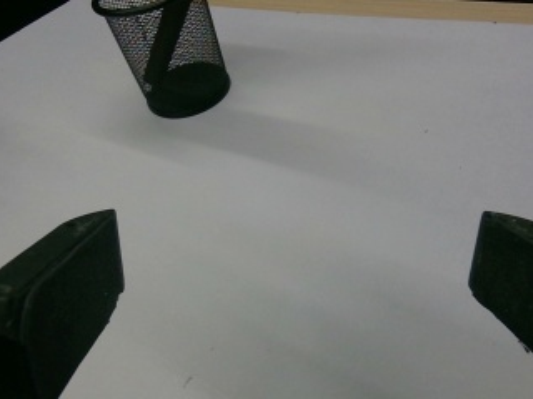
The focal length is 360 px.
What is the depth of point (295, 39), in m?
0.378
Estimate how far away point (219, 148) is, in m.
0.292
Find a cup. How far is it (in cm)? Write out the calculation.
Position in the image: (169, 50)
Edge pixels: (127, 62), (215, 37)
Apparent size = sqrt((215 - 127)^2 + (62 - 37)^2) = 91 px
Actual size: about 7.5 cm
Distance = focal length * actual size / apparent size = 360 * 7.5 / 91 = 29.7 cm
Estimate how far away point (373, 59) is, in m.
0.331
